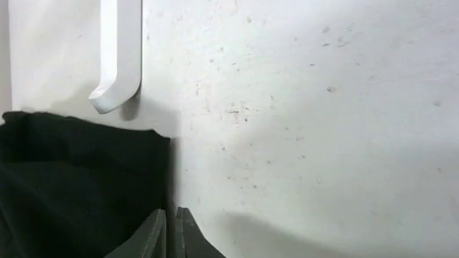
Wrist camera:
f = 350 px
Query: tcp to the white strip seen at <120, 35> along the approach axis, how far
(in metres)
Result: Approximately 0.145 metres.
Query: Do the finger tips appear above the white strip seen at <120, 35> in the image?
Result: No.
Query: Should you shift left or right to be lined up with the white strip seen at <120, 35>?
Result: Left.
